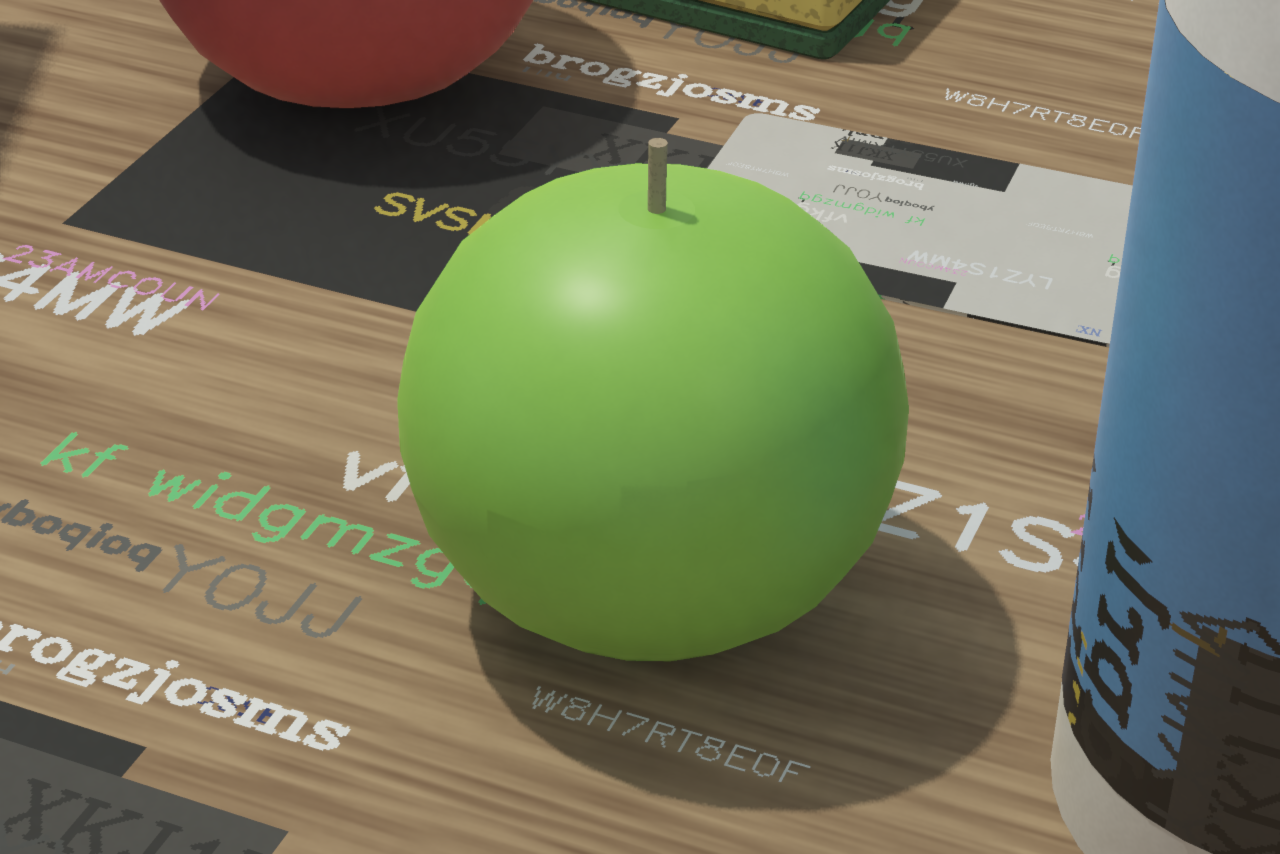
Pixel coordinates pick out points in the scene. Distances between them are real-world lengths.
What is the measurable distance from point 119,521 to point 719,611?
0.11 metres

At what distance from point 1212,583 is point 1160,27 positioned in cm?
6.5

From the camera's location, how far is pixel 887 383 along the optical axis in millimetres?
346

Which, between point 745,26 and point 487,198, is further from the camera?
point 745,26

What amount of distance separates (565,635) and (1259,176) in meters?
0.12

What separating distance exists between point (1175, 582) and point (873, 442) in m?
0.05

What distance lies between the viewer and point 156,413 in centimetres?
41.7

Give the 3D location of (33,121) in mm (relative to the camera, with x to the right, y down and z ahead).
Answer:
(-117, -59, 495)

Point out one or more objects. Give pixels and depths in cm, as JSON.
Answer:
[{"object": "card", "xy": [951, 223], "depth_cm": 46.7}]

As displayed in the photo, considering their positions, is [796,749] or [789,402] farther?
[796,749]

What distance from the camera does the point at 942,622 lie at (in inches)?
14.84

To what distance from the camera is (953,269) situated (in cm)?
45.4

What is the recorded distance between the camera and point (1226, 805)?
12.32 inches

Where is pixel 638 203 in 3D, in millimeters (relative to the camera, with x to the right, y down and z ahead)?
(0, -30, 344)

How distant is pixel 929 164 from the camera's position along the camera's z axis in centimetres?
48.4

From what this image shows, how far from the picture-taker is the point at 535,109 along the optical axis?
0.50 m

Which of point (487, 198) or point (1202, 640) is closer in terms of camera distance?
point (1202, 640)

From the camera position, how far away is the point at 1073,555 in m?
0.39
